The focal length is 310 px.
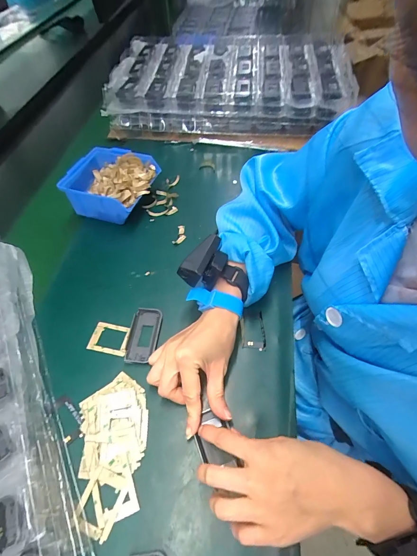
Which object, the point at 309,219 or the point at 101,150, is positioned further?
the point at 101,150

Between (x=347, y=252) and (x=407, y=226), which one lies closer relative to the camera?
(x=407, y=226)

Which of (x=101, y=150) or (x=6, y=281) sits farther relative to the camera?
(x=101, y=150)

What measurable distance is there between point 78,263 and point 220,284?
0.238 m

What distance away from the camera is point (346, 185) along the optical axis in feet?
1.043

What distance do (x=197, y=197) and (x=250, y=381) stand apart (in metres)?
0.354

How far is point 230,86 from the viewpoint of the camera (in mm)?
651

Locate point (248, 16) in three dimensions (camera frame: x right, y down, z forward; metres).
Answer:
(0.146, -0.953, 1.115)

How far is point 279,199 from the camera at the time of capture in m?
0.386

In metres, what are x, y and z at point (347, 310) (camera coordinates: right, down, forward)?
(0.127, 0.030, 0.279)

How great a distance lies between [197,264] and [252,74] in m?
0.519

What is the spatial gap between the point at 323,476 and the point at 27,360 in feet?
1.082

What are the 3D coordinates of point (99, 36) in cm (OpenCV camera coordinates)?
(-37.8, -84.0, 106.4)

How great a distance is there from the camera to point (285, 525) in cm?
25.1

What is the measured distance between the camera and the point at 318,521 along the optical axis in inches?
9.74

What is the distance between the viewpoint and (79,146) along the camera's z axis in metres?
0.730

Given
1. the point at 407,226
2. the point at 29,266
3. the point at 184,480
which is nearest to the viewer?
the point at 407,226

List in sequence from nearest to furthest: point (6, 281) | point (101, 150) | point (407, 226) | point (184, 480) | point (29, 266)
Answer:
1. point (407, 226)
2. point (184, 480)
3. point (6, 281)
4. point (29, 266)
5. point (101, 150)

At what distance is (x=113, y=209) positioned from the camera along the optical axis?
0.500 m

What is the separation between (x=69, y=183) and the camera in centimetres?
54.8

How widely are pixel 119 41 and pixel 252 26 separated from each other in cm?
57.3

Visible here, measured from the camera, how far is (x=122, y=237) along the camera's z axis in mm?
515

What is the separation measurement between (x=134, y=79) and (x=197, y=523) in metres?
0.787
